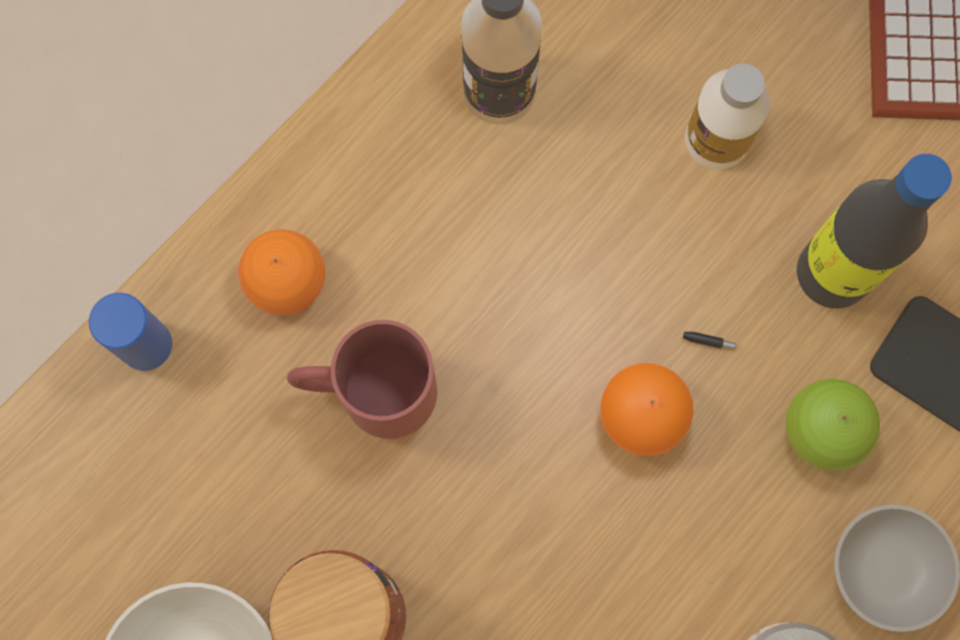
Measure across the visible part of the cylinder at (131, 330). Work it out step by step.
Actual size ≈ 3.9 cm
Endpoints: (111, 352), (149, 312)
Size in the image = √((149 − 111)² + (352 − 312)²) = 55 px
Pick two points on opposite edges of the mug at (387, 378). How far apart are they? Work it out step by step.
Actual size ≈ 8.7 cm
Endpoints: (337, 347), (433, 408)
Size in the image = √((433 − 337)² + (408 − 347)²) = 114 px
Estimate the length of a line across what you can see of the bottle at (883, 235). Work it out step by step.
Actual size ≈ 5.8 cm
Endpoints: (846, 198), (906, 259)
Size in the image = √((906 − 846)² + (259 − 198)²) = 86 px
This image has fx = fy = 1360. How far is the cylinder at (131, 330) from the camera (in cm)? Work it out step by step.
Depth = focal length × actual size ÷ size in the image = 1360 × 3.9 ÷ 55 = 96.4 cm
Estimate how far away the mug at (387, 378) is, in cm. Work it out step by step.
Depth = focal length × actual size ÷ size in the image = 1360 × 8.7 ÷ 114 = 103.8 cm
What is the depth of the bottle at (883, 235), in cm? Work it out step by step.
Depth = focal length × actual size ÷ size in the image = 1360 × 5.8 ÷ 86 = 91.7 cm
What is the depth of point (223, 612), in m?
1.00
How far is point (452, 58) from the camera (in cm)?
111.7
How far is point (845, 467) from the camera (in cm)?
100.2
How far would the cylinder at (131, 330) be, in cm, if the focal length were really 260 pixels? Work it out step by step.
Depth = focal length × actual size ÷ size in the image = 260 × 3.9 ÷ 55 = 18.4 cm
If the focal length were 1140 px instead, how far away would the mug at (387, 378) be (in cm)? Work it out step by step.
Depth = focal length × actual size ÷ size in the image = 1140 × 8.7 ÷ 114 = 87.0 cm
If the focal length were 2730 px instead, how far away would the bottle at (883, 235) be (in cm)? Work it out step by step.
Depth = focal length × actual size ÷ size in the image = 2730 × 5.8 ÷ 86 = 184.1 cm
